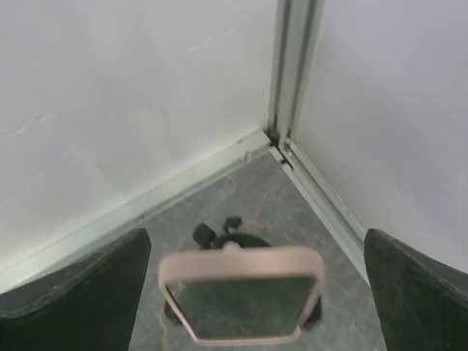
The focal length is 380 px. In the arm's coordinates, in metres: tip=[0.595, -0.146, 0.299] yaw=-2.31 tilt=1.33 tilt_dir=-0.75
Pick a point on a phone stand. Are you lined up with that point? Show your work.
Phone stand: pixel (242, 263)
Spot straight below the gripper: (255, 252)
Error right in the picture: about -0.006 m
Error up in the picture: about -0.005 m
Picture right, in the arm's axes = (cos(yaw), sin(yaw)) = (cos(-2.31), sin(-2.31)) = (-0.674, -0.739)
Picture up, in the arm's axes = (-sin(yaw), cos(yaw)) = (0.739, -0.674)
Move = error right * picture right + error up * picture up = -0.006 * (-0.674, -0.739) + (-0.005) * (0.739, -0.674) = (0.000, 0.008) m
New position = tip + move = (0.595, -0.146) + (0.000, 0.008) = (0.595, -0.138) m
Length of the move = sqrt(0.000^2 + 0.008^2) = 0.008 m
Lined up (within 0.02 m)? 0.008 < 0.02, so yes
